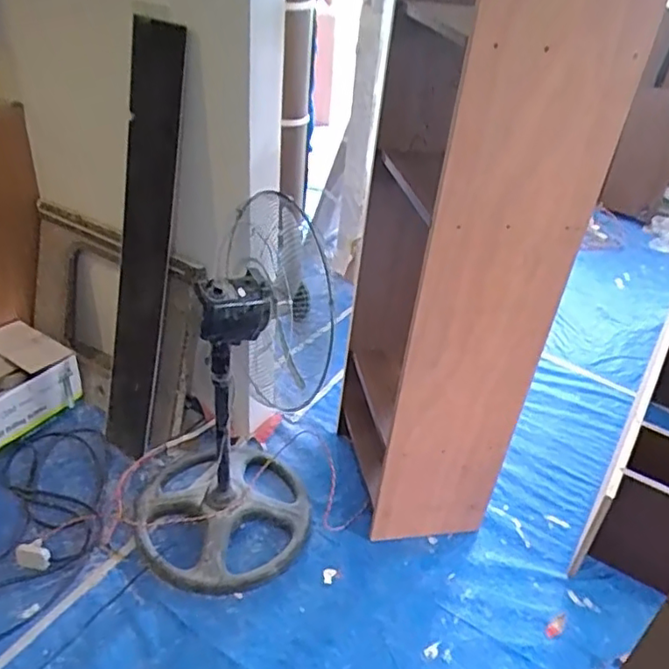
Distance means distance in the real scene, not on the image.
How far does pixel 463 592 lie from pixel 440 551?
0.132 meters

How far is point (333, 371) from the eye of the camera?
7.437 ft

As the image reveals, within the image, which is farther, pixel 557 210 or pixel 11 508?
pixel 11 508

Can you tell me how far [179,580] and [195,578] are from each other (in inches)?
1.62

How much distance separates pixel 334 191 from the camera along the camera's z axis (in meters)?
2.911

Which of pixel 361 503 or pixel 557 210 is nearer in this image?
pixel 557 210

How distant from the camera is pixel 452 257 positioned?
1.228 m

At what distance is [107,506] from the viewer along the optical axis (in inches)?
67.90

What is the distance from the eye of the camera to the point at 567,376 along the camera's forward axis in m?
2.418

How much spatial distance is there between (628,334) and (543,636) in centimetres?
152.8

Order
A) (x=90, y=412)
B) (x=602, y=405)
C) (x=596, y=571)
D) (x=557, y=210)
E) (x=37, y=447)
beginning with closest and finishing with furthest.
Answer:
(x=557, y=210) < (x=596, y=571) < (x=37, y=447) < (x=90, y=412) < (x=602, y=405)

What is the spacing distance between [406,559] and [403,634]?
213mm

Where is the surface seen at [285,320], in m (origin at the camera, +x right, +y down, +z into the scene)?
(-0.111, -0.032, 1.399)

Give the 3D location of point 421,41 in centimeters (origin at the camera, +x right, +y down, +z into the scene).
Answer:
(18.6, -62.7, 133.4)

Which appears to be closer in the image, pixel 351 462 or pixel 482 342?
pixel 482 342

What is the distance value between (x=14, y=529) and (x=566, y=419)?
1.757 meters

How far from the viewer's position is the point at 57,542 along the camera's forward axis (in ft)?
5.411

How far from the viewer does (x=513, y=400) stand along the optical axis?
4.987 feet

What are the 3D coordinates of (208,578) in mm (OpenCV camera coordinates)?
(-320, 621, 1589)

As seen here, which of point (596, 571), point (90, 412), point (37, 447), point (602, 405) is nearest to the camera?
point (596, 571)

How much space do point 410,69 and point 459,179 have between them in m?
0.400

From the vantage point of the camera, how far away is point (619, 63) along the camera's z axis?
3.443 ft

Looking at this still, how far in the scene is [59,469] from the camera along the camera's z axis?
1857 mm
